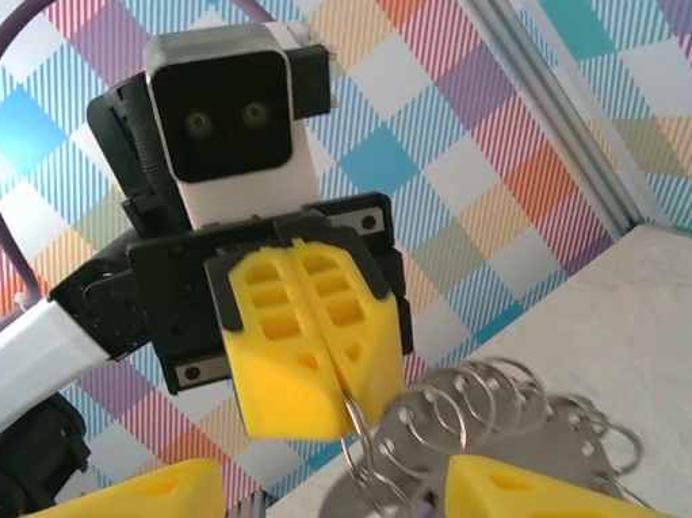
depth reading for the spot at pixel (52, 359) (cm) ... 33.8
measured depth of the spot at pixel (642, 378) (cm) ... 55.2
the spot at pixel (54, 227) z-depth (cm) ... 74.4
